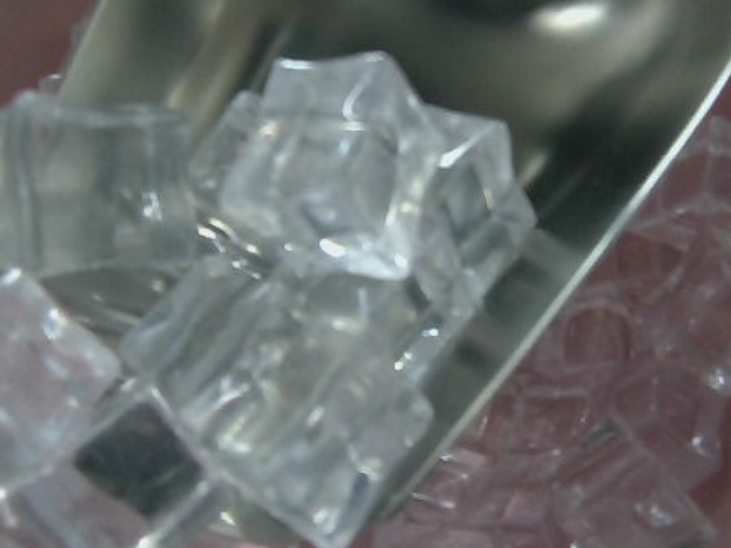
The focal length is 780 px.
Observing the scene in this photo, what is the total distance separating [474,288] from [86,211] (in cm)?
6.7

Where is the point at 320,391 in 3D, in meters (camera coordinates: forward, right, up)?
(0.116, -0.007, -0.018)

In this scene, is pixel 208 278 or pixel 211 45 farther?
pixel 211 45

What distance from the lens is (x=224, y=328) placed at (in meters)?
0.118

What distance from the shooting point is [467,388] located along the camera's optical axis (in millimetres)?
127

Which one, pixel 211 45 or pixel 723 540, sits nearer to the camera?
pixel 723 540

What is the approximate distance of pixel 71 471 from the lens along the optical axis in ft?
0.354

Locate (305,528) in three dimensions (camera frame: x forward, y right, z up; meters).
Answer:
(0.110, -0.008, -0.036)

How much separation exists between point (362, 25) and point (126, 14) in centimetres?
5.3

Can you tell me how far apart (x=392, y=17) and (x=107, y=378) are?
10.9cm

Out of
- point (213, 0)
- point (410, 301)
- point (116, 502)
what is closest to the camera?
point (116, 502)

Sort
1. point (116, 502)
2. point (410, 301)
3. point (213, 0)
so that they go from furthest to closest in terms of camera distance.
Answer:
point (213, 0)
point (410, 301)
point (116, 502)

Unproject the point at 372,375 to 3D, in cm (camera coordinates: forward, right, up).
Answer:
(12.0, 0.1, -1.6)

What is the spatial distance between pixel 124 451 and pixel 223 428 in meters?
0.014

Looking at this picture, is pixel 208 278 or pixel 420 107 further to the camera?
pixel 420 107

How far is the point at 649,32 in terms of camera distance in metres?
0.154

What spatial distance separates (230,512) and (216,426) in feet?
0.046

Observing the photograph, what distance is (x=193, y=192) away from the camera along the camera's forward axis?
5.36 inches

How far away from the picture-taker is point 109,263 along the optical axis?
0.423 feet

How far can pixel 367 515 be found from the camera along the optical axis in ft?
0.371

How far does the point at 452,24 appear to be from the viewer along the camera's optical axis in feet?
0.580

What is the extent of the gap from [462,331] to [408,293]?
0.012 m

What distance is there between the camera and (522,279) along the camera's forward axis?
0.139m
